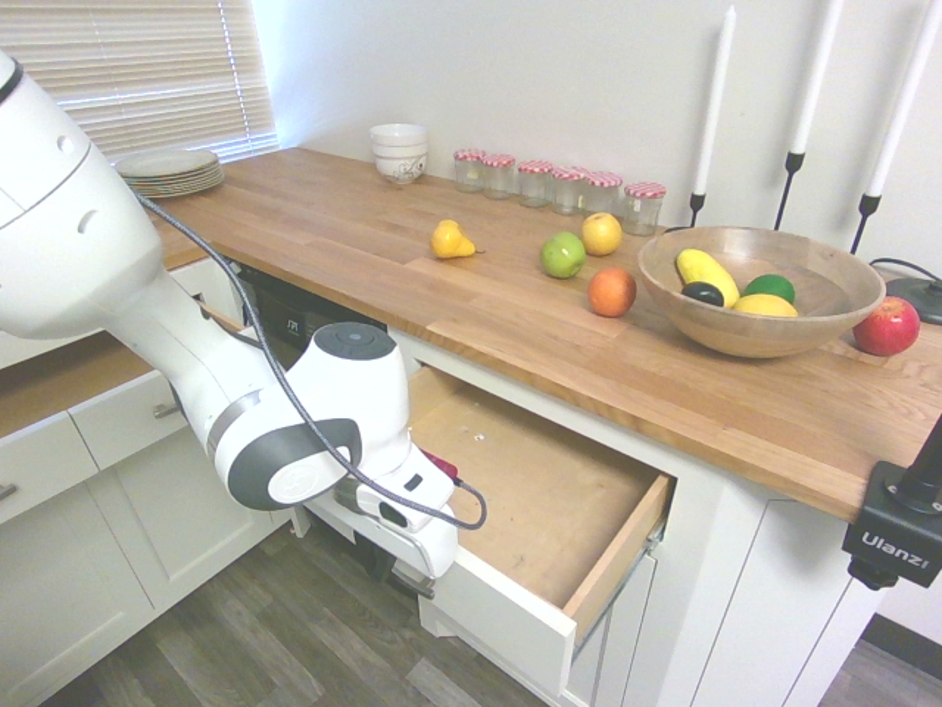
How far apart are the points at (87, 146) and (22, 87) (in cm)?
3.5
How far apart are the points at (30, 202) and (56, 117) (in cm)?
4.9
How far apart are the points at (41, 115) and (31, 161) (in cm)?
2.6
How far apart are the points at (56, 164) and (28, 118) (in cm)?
2.1
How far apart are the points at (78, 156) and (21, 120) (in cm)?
2.8
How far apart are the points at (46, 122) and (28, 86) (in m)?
0.018
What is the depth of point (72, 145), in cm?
28.1
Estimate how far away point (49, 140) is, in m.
0.268
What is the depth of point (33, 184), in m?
0.261
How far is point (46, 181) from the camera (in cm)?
26.6
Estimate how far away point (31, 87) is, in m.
0.269
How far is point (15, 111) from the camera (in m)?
0.255
